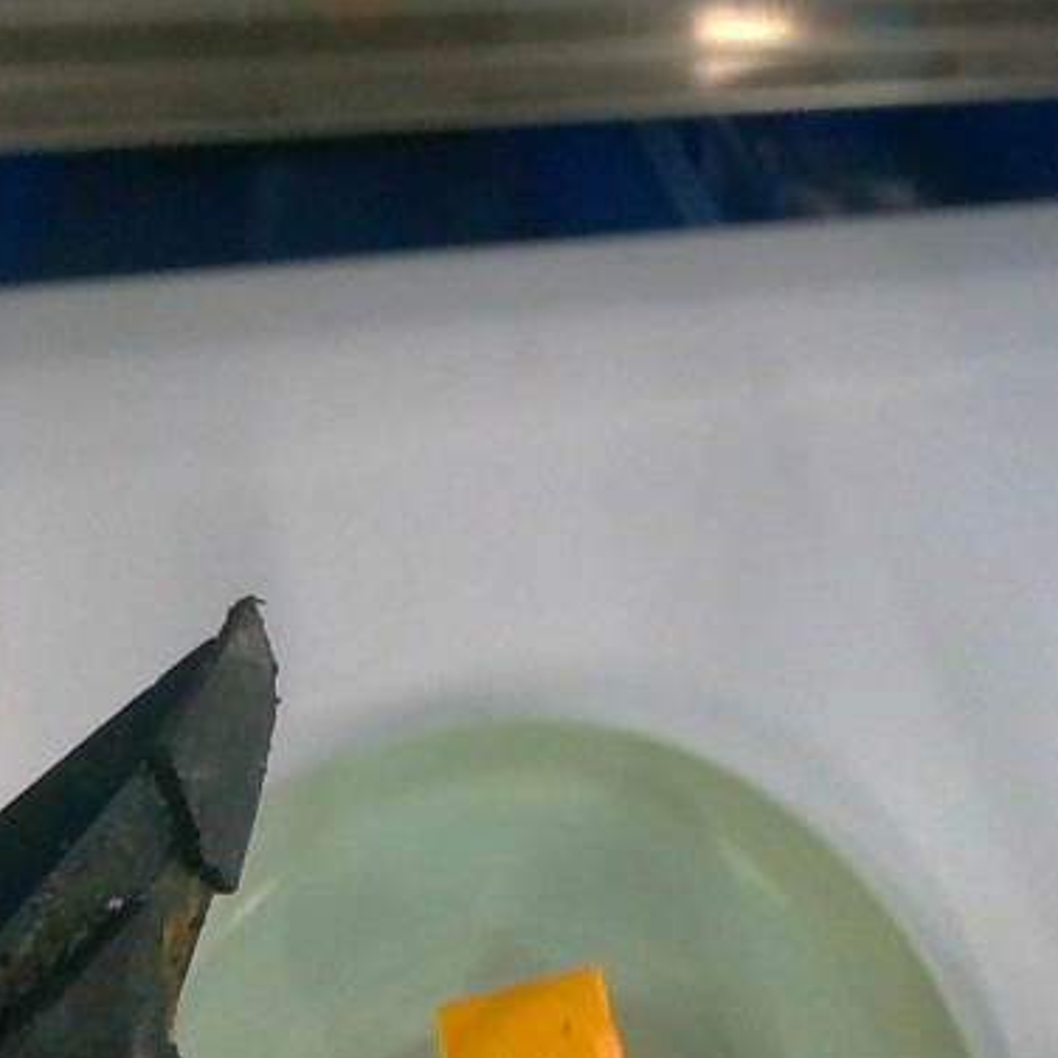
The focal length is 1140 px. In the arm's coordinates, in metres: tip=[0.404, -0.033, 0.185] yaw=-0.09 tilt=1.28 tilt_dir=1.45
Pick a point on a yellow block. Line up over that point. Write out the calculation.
Yellow block: at (530, 1028)
Where the gripper would land: (615, 1041)
Offset right in the picture ~ -0.014 m
Offset up in the picture ~ 0.002 m
Picture right, in the arm's axes = (cos(yaw), sin(yaw)) = (cos(-0.09), sin(-0.09)) = (0.996, -0.090)
Picture up, in the arm's axes = (-sin(yaw), cos(yaw)) = (0.090, 0.996)
Move = offset right * picture right + offset up * picture up = -0.014 * (0.996, -0.090) + 0.002 * (0.090, 0.996) = (-0.014, 0.003) m
Goal = tip + move = (0.404, -0.033) + (-0.014, 0.003) = (0.390, -0.030) m
Length of the move = sqrt((-0.014)**2 + 0.003**2) = 0.014 m
Lined up to begin with (within 0.02 m)? 0.014 < 0.02, so yes
